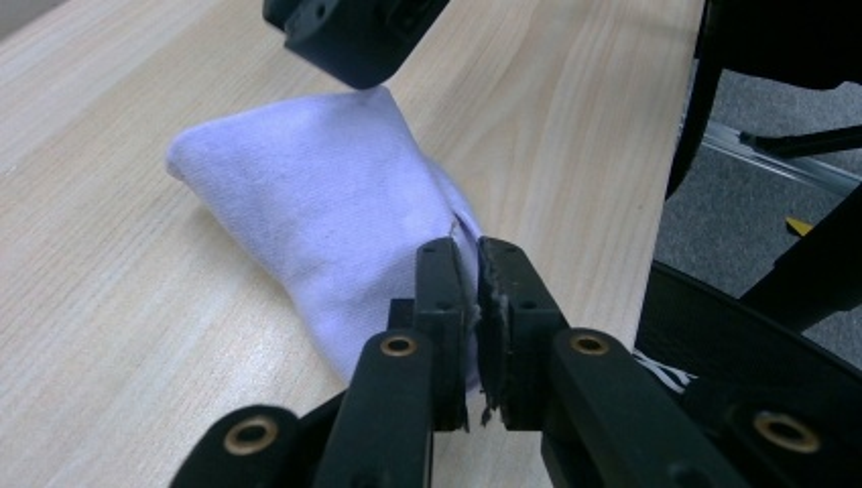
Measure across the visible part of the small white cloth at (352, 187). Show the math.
True span ≈ 4.9 cm
Endpoints: (259, 261), (413, 141)
Apparent span = sqrt((413 - 259)^2 + (261 - 141)^2) = 195 px
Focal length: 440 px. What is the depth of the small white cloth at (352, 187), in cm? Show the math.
Depth = focal length * true span / apparent span = 440 * 4.9 / 195 = 11.1 cm
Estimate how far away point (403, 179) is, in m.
0.100
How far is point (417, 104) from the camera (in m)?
0.168
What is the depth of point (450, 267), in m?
0.086
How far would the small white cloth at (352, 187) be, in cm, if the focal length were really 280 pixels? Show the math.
Depth = focal length * true span / apparent span = 280 * 4.9 / 195 = 7.0 cm
